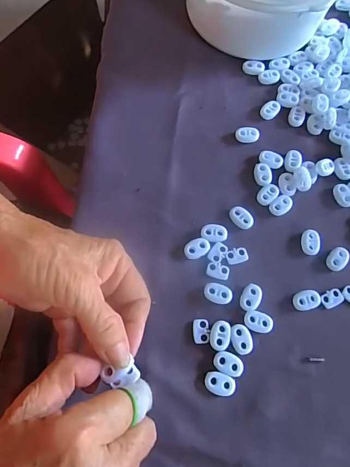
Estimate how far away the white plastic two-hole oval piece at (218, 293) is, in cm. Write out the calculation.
Endpoints: (203, 293), (232, 293)
True size ≈ 2.3 cm
Size in the image = 232 − 203 = 29 px
Focal length ≈ 350 px
Distance from the camera = focal length × true size / size in the image = 350 × 2.3 / 29 = 27.8 cm
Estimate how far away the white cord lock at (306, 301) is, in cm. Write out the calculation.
Endpoints: (292, 300), (321, 300)
True size ≈ 2.4 cm
Size in the image = 321 − 292 = 29 px
Distance from the camera = focal length × true size / size in the image = 350 × 2.4 / 29 = 29.0 cm
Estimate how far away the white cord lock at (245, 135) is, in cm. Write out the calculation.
Endpoints: (234, 135), (259, 135)
True size ≈ 2.4 cm
Size in the image = 259 − 234 = 25 px
Distance from the camera = focal length × true size / size in the image = 350 × 2.4 / 25 = 33.6 cm
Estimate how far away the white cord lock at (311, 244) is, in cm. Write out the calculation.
Endpoints: (310, 229), (310, 255)
True size ≈ 2.3 cm
Size in the image = 255 − 229 = 26 px
Distance from the camera = focal length × true size / size in the image = 350 × 2.3 / 26 = 31.0 cm
